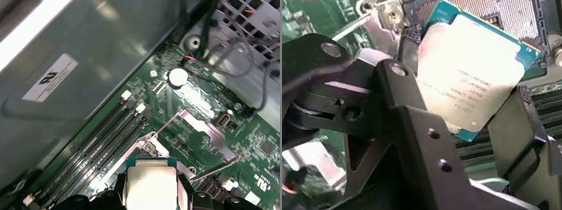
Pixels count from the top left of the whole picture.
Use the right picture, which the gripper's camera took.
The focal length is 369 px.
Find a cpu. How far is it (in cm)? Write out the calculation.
Location: (476, 67)
Edge pixels: (418, 48), (506, 98)
Span in pixels = sqrt((506 - 418)**2 + (98 - 48)**2) = 101 px
Actual span ~ 4.2 cm
Distance = focal length * actual span / span in pixels = 369 * 4.2 / 101 = 15.3 cm
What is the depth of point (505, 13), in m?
0.167
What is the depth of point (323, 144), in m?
0.219
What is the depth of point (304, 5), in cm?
17.1
